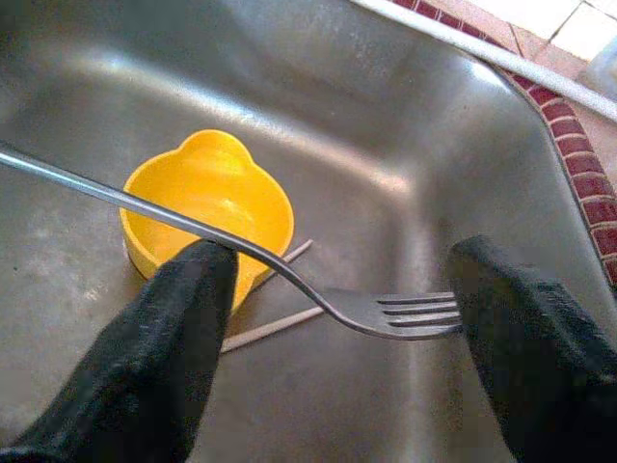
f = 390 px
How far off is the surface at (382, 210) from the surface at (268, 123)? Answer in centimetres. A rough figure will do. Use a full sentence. The estimated distance from the surface at (382, 210) to the surface at (268, 123) is 13 cm.
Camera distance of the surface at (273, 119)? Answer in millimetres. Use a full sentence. The surface at (273, 119) sits 343 mm from the camera.
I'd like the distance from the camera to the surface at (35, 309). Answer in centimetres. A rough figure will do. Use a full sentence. The surface at (35, 309) sits 22 cm from the camera.
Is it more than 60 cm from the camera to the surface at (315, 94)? No.
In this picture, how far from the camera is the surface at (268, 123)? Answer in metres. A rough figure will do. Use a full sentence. From the lens, the surface at (268, 123) is about 0.34 m away.
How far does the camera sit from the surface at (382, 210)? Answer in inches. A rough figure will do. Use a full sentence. The camera sees the surface at (382, 210) at a depth of 14 in.
